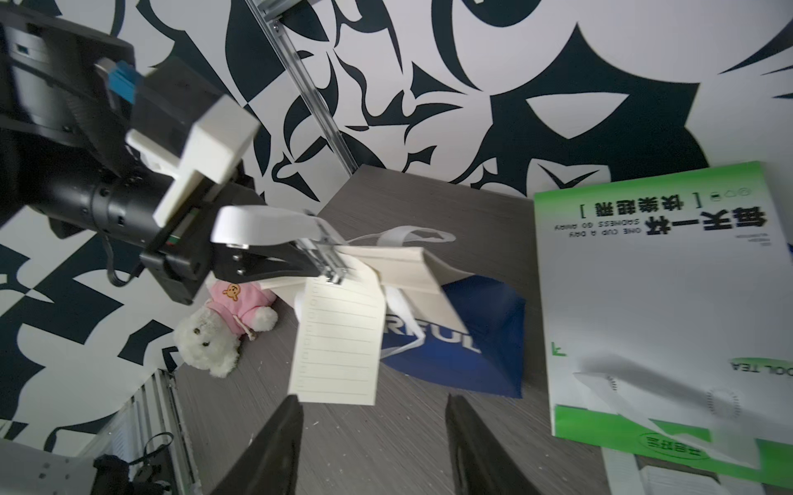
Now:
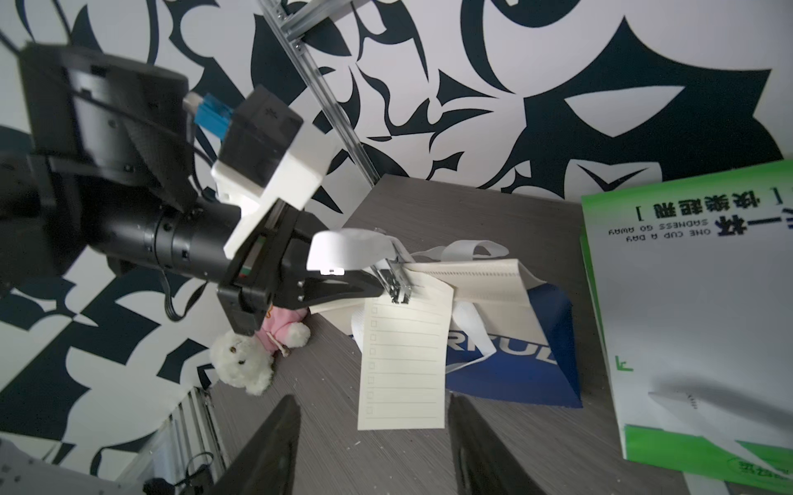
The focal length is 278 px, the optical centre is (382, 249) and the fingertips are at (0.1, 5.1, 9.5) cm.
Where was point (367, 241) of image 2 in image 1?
[280, 219]
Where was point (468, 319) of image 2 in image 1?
[398, 304]
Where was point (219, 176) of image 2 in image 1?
[136, 143]
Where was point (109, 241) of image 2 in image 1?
[47, 201]
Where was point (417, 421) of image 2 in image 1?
[349, 397]
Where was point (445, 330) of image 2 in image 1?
[380, 313]
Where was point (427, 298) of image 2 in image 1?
[360, 281]
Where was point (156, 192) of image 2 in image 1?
[95, 155]
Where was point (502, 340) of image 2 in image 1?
[432, 327]
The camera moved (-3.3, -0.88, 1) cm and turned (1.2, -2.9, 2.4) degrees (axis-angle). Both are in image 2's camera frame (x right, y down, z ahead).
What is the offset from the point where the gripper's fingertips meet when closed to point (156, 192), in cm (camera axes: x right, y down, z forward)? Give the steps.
In image 1: (95, 155)
Lens distortion: small
Without the rotation = (95, 155) rotated by (-1.2, 2.9, -2.4) degrees = (121, 177)
Shift in x = 121 - 156 = -35 px
Pixels from centre = 121 - 382 = -261 px
Depth = (focal length * move right - pixels from centre * move ahead) / shift = (278 * (-3.3) - (-261) * 1) / (-35) = (-917.4 - (-261)) / (-35) = -656.4 / (-35) = 18.8 cm
Right of the camera ~ -15.3 cm
Down from the camera ~ -3.6 cm
Offset = (right, down, depth) - fingertips = (-15.3, -3.6, 18.8) - (0.1, 5.1, 9.5) = (-15.4, -8.7, 9.3) cm
Is that point where the fingertips would close? no
